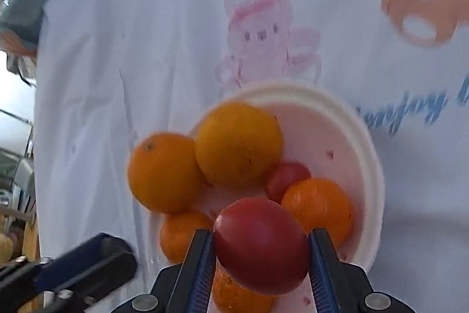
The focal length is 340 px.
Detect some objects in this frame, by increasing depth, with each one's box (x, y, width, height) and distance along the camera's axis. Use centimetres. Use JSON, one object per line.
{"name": "small red tomato", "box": [214, 198, 96, 98], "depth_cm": 10.7}
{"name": "orange fruit", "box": [281, 177, 72, 70], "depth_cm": 18.3}
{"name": "small red tomato", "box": [264, 162, 47, 41], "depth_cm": 21.9}
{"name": "orange fruit", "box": [195, 102, 89, 88], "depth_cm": 22.0}
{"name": "orange fruit", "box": [127, 132, 78, 82], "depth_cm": 23.6}
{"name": "orange fruit", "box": [159, 211, 53, 52], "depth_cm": 24.3}

